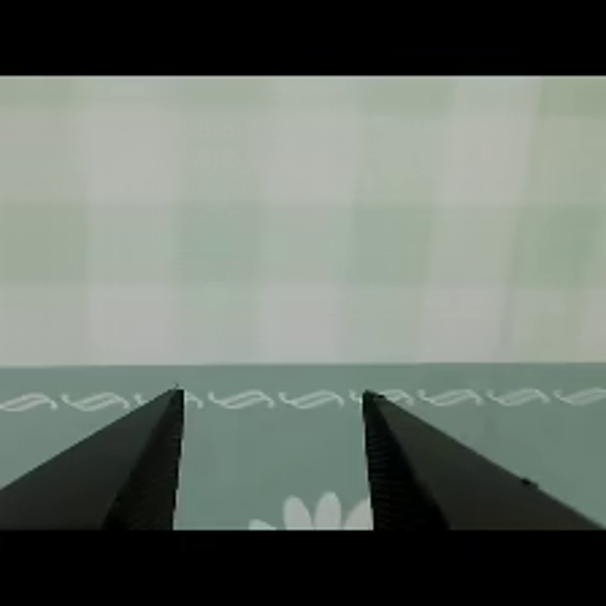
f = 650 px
Euclidean distance the point at [482, 417] to the point at [415, 220] (m) = 0.110
the point at [41, 282] range from camera (m) = 0.300
the point at [242, 409] camera depth (m) = 0.323
range to the point at [190, 307] (m) = 0.307
the point at [244, 477] distance from the point at [182, 355] (m) = 0.072
estimated depth of the point at [244, 477] (m) = 0.333
point-to-point distance the point at [190, 307]–the point at [41, 282] (m) = 0.069
the point at [482, 417] depth from viewpoint (m) = 0.333
